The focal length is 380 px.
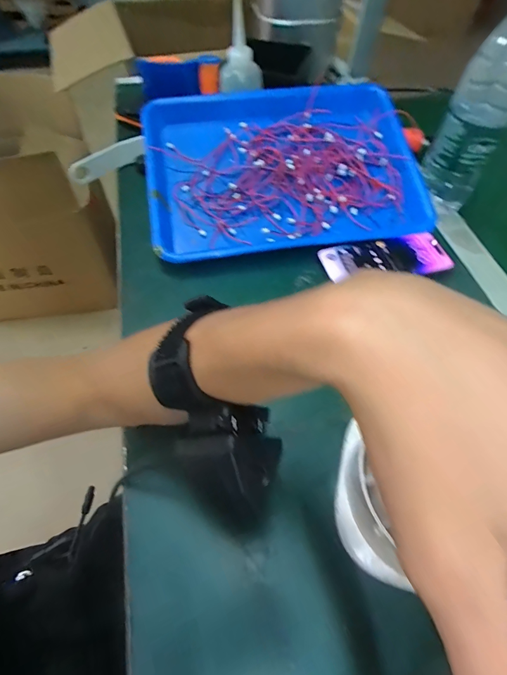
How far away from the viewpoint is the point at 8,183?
91.4 cm

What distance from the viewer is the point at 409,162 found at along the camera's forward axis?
0.483 m

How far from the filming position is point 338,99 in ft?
1.686

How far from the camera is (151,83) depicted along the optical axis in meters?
0.693

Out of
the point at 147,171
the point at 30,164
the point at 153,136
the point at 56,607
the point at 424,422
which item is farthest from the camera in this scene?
the point at 30,164

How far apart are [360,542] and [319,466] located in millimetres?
60

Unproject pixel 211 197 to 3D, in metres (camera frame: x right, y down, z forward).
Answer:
(-0.052, -0.175, 0.479)

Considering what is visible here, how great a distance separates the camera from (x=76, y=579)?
0.379 metres

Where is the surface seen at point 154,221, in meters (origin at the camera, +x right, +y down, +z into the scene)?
(-0.114, -0.133, 0.438)

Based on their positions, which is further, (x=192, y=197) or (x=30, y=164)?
(x=30, y=164)

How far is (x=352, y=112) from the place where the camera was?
526 mm

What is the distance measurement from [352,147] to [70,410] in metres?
0.470

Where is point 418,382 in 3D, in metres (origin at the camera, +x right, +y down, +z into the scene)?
(0.044, 0.012, 0.103)

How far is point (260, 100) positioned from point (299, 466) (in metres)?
0.472

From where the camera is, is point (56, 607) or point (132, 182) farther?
point (132, 182)

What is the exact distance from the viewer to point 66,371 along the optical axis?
0.239 meters

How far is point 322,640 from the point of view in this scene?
0.998ft

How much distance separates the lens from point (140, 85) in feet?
2.334

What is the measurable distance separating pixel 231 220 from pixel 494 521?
0.427 metres

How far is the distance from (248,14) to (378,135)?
517 millimetres

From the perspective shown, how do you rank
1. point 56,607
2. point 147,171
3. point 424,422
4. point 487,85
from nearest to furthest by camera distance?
1. point 424,422
2. point 56,607
3. point 487,85
4. point 147,171

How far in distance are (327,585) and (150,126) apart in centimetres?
55.9

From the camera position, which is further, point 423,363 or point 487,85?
point 487,85
